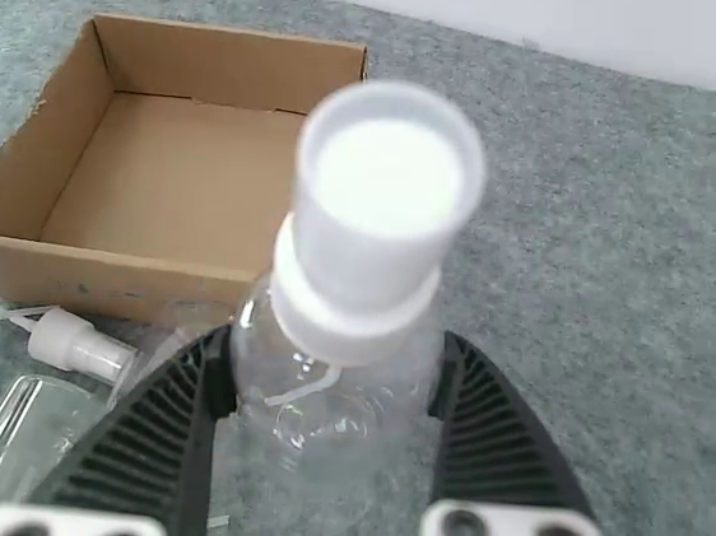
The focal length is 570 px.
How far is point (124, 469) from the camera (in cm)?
8.6
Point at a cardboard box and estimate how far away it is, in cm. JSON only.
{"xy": [136, 195], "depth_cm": 29.6}
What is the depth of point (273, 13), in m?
0.39
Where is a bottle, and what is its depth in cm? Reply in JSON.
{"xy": [340, 318], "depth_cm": 8.4}
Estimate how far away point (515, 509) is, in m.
0.08
